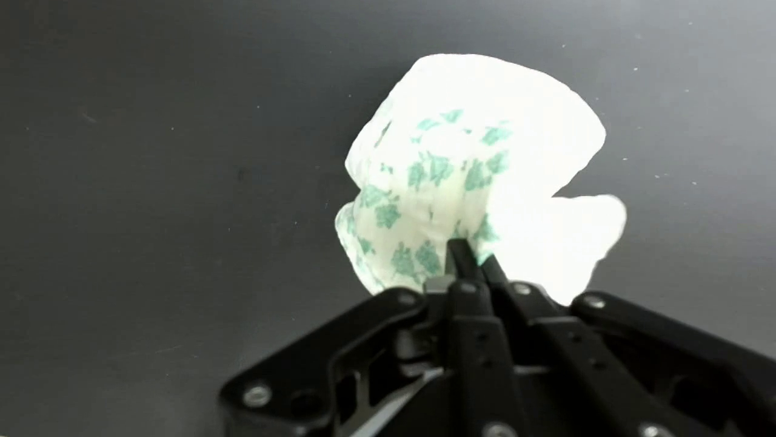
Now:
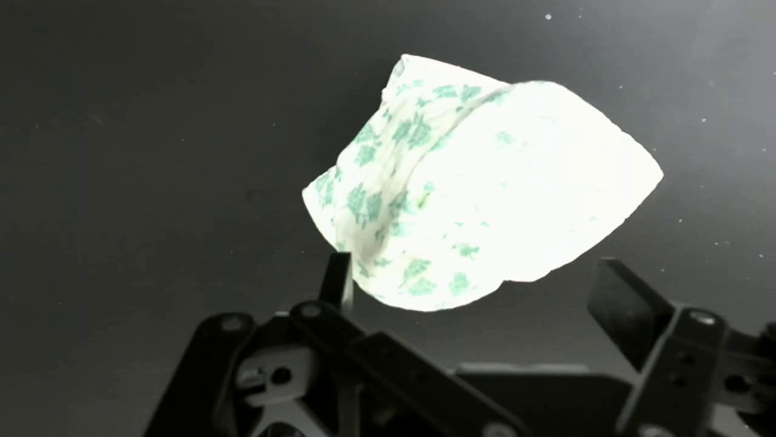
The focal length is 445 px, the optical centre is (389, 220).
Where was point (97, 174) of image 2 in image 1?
[92, 169]
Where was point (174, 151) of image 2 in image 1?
[166, 140]
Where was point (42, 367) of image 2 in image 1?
[54, 360]
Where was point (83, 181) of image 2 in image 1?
[80, 176]
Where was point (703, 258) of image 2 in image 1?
[647, 194]
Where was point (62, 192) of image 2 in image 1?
[59, 189]
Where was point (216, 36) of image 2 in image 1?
[196, 28]
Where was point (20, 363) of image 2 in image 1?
[32, 359]
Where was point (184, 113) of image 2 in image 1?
[172, 104]
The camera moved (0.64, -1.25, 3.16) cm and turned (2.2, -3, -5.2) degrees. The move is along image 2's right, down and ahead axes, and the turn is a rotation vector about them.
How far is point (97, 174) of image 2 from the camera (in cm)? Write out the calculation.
In image 1: (92, 169)
Lens distortion: small
Without the rotation = (92, 169) rotated by (-2.2, 3, 5.2) degrees = (131, 163)
Parallax in x = 131 - 97 = 34 px
Pixels from centre = 131 - 389 = -258 px
Depth = (focal length * move right - pixels from centre * move ahead) / parallax = (445 * 0.64 - (-258) * 3.16) / 34 = (284.8 - (-815.28)) / 34 = 1100.08 / 34 = 32.4 cm
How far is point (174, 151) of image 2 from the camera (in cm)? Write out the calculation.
In image 1: (166, 140)
Lens distortion: small
Without the rotation = (166, 140) rotated by (-2.2, 3, 5.2) degrees = (203, 141)
Parallax in x = 203 - 174 = 29 px
Pixels from centre = 203 - 389 = -186 px
Depth = (focal length * move right - pixels from centre * move ahead) / parallax = (445 * 0.64 - (-186) * 3.16) / 29 = (284.8 - (-587.76)) / 29 = 872.56 / 29 = 30.1 cm
